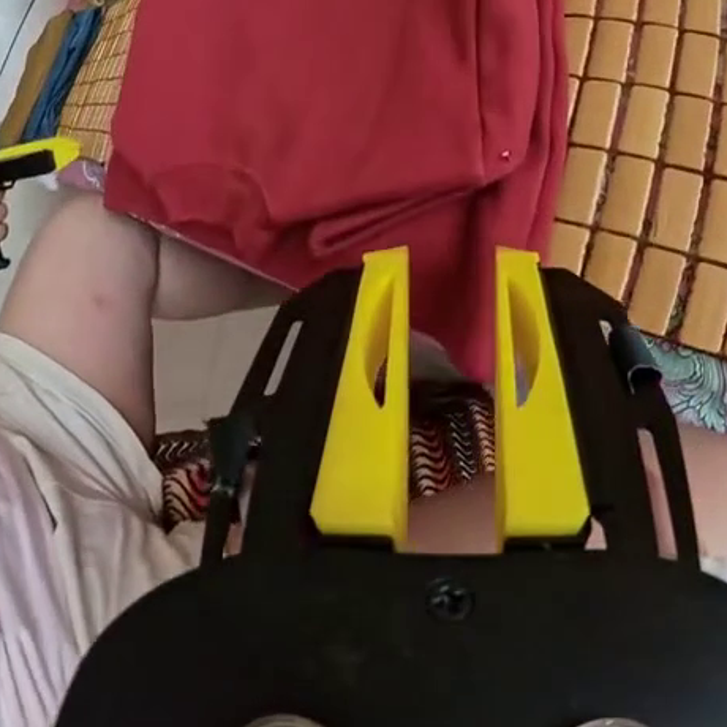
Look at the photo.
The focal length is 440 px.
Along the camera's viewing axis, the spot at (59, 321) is 46.0 centimetres out.
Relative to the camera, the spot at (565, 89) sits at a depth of 19.0 centimetres.
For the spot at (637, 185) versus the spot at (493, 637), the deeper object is the spot at (637, 185).
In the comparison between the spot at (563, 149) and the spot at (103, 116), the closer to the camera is the spot at (563, 149).
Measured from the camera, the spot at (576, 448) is 6.8 centimetres away.
